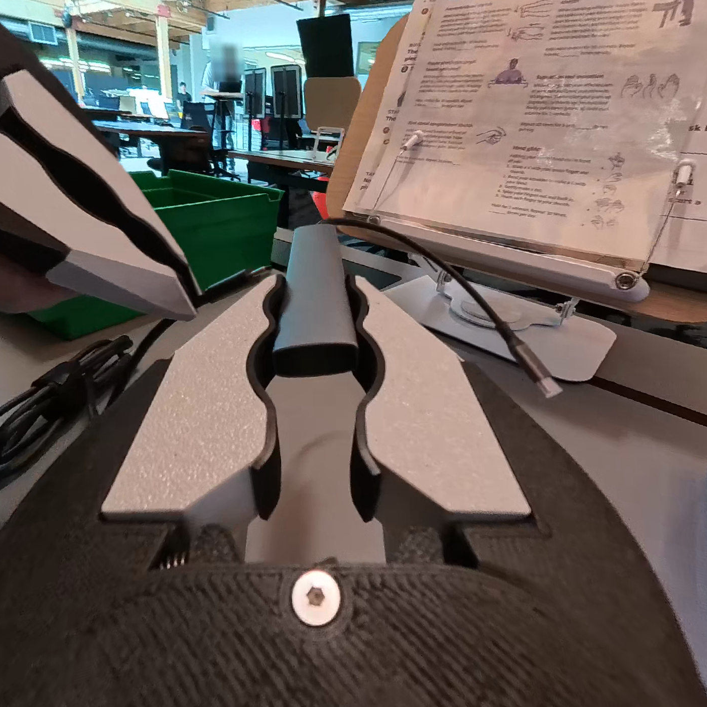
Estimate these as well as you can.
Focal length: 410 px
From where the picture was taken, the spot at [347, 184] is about 39.0 centimeters away.
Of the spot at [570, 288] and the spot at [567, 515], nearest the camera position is the spot at [567, 515].
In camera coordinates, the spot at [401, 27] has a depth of 37.8 centimeters.
